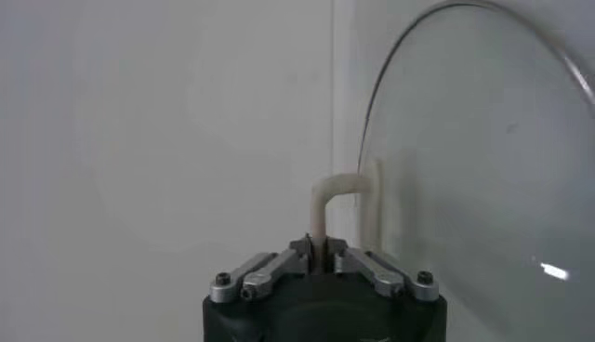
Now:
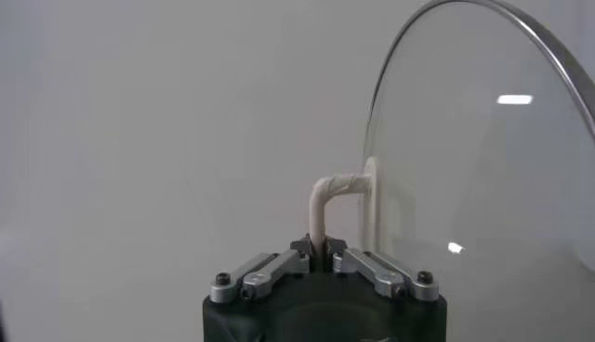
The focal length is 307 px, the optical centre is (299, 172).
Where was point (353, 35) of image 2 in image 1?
[92, 30]
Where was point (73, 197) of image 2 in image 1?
out of view
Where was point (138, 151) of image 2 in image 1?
out of view
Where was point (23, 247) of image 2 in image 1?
out of view
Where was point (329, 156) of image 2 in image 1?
[70, 164]
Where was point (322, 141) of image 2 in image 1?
[59, 146]
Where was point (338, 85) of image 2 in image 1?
[77, 85]
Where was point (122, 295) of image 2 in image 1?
out of view
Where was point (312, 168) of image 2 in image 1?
[49, 177]
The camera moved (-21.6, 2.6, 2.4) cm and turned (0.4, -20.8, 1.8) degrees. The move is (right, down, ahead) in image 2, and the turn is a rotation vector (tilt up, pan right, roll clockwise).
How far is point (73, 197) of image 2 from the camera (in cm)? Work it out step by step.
In image 1: out of view, so can't triangulate
Depth by eye ~ 63.4 cm
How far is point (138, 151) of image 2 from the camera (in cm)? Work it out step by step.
In image 1: out of view, so can't triangulate
Depth by eye ~ 59.9 cm
